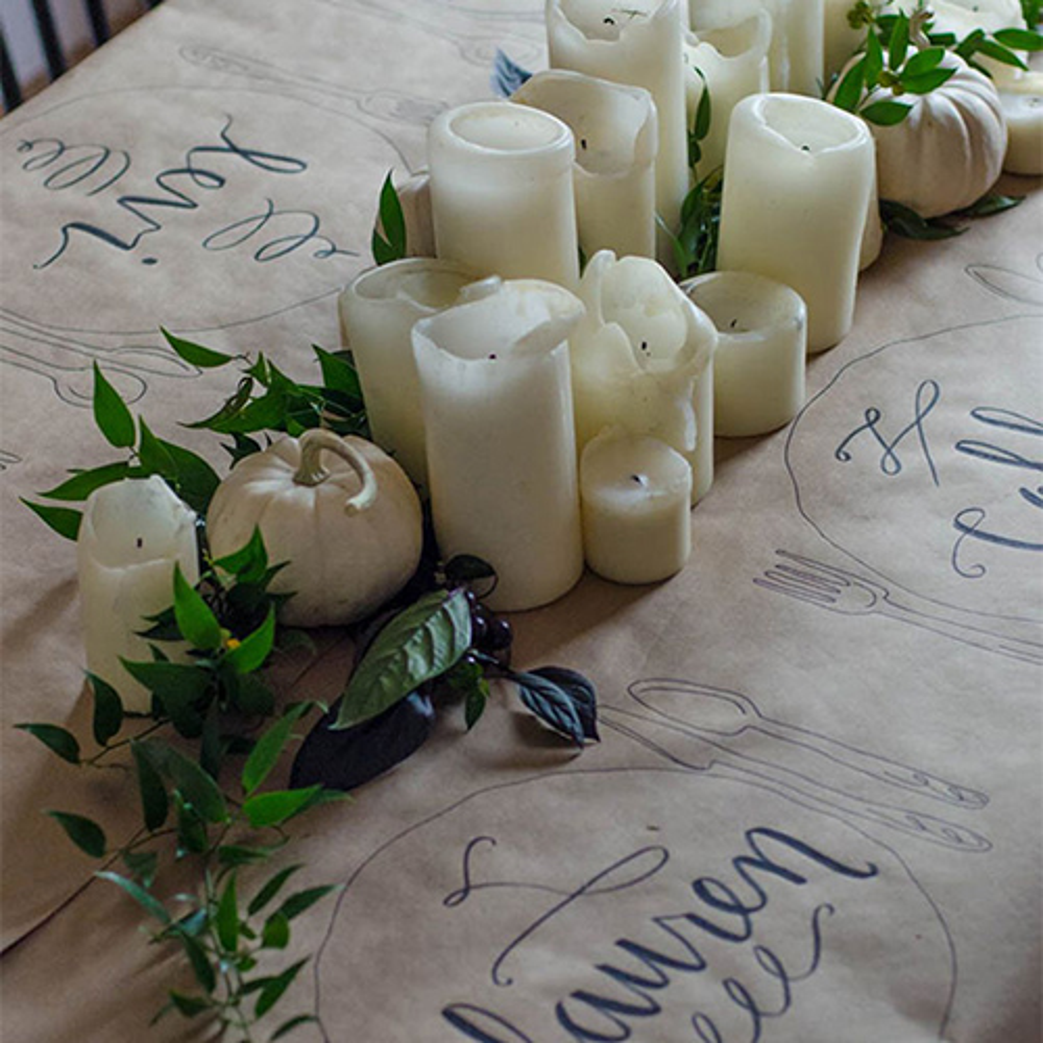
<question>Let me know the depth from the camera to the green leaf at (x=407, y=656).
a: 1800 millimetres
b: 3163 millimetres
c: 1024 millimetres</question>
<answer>c</answer>
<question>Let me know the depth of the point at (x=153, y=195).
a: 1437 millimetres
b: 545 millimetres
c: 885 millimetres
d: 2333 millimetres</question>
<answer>a</answer>
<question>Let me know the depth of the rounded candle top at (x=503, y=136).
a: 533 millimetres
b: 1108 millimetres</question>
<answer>b</answer>
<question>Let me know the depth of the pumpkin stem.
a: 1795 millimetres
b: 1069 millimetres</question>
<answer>b</answer>
